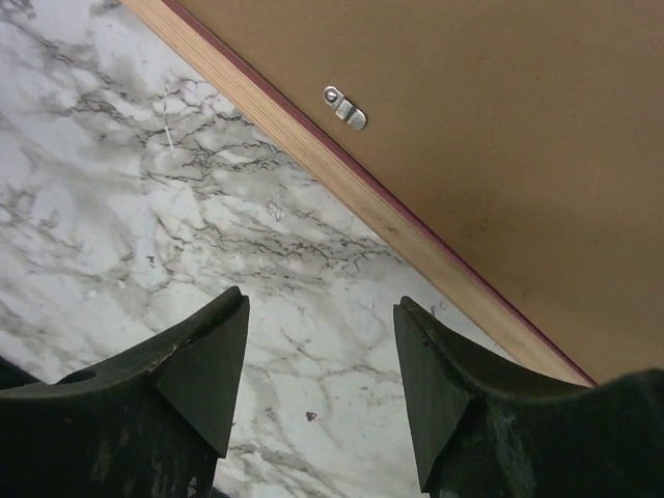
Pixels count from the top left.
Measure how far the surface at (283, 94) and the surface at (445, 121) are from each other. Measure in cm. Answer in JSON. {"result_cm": 7.3}
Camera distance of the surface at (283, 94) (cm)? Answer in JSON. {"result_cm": 18.2}
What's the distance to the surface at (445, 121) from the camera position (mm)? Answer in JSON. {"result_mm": 160}
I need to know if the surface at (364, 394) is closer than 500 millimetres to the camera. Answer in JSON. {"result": true}
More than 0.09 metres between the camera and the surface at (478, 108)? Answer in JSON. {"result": true}
